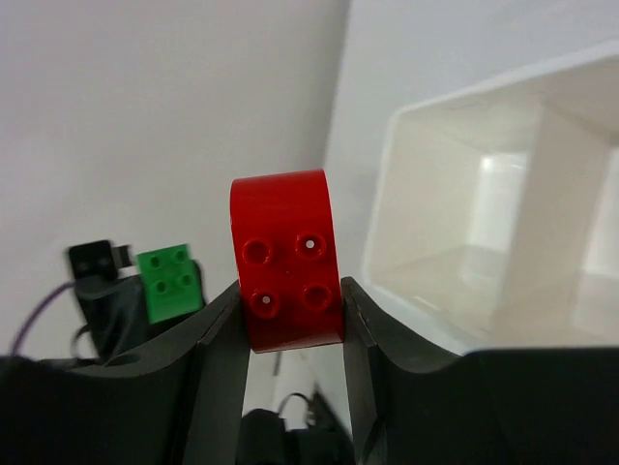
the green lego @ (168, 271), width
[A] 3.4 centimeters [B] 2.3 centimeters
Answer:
[A]
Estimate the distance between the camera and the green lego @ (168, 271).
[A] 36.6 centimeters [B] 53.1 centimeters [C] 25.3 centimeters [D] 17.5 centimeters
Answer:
[C]
